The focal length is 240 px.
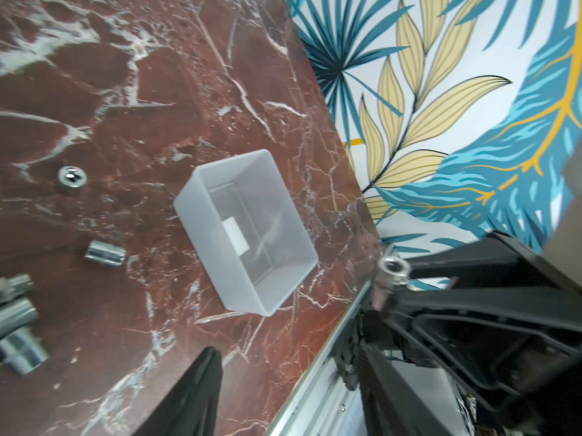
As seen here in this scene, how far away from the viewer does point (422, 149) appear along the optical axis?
0.598 m

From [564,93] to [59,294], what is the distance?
2.516ft

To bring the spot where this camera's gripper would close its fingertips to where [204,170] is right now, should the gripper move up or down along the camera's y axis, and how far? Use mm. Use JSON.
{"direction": "up", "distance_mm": 91}

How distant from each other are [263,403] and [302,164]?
358 millimetres

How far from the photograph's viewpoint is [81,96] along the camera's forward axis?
0.745 ft

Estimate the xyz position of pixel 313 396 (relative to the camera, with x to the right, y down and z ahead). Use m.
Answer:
(0.030, 0.227, 0.331)

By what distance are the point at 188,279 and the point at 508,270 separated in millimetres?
257

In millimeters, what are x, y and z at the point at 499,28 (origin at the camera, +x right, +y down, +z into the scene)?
(399, -341, 469)

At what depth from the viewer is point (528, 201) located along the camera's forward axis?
0.516 m

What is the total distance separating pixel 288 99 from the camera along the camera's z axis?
50.1 centimetres

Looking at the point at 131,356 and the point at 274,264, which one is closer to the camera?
the point at 131,356

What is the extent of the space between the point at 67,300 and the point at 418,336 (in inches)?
9.55

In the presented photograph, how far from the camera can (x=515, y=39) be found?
462 mm

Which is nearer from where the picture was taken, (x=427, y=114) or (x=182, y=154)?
(x=182, y=154)

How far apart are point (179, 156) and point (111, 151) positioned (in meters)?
0.067

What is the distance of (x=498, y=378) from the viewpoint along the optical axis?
12.5 cm

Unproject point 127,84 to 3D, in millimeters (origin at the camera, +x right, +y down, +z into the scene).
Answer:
(-178, -136, 262)

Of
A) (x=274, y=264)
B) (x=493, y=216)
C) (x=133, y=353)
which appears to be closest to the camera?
(x=133, y=353)

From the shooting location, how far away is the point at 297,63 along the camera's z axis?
57.8 centimetres

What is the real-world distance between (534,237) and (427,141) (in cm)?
29.2

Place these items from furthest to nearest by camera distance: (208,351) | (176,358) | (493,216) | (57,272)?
(493,216) → (176,358) → (57,272) → (208,351)

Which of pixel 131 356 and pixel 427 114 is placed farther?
pixel 427 114

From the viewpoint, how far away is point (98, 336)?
190 mm

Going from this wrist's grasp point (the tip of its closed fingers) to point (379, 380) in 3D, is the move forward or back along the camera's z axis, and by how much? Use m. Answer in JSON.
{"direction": "back", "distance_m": 0.021}

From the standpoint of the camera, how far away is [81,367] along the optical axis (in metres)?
0.179

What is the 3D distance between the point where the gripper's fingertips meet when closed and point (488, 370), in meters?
0.111

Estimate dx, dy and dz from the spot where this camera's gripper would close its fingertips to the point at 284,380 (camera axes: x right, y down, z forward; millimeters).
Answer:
(-7, 141, 211)
